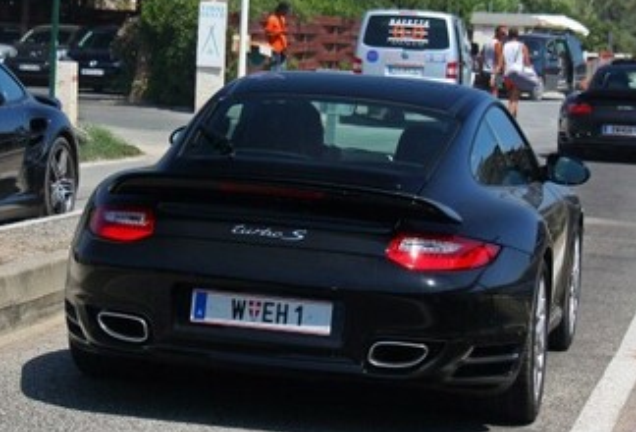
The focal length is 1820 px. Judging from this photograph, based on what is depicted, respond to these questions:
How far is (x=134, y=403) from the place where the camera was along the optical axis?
772 centimetres

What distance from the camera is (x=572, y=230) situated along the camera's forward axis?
9.50 metres

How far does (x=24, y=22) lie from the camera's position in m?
47.7

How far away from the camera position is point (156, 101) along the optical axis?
35273mm

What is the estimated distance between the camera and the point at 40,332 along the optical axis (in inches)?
374

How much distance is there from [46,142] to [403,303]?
6.82 m

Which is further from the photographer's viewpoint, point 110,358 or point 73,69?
point 73,69

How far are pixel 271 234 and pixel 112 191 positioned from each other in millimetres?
797

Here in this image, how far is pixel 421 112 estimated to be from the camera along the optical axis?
8.15 metres

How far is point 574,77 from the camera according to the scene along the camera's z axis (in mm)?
49722

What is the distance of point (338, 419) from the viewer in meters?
7.68

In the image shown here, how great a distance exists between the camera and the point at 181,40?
34323 millimetres

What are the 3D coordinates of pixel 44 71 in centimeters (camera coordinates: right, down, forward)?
(-596, -314, 3946)

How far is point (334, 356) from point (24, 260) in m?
3.40

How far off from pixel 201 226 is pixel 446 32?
74.2 ft

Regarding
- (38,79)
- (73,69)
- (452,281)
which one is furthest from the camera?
(38,79)

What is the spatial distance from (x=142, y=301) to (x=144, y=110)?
25834 millimetres

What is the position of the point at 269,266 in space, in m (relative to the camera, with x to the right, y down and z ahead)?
(-0.19, 0.19, 7.06)

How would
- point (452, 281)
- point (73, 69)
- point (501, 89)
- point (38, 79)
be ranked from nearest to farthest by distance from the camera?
point (452, 281) < point (73, 69) < point (501, 89) < point (38, 79)

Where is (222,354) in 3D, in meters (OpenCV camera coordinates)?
(-0.37, 0.54, 7.17)

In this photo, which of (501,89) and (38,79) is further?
(38,79)

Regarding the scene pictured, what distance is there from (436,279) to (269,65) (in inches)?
943

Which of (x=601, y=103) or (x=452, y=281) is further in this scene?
(x=601, y=103)
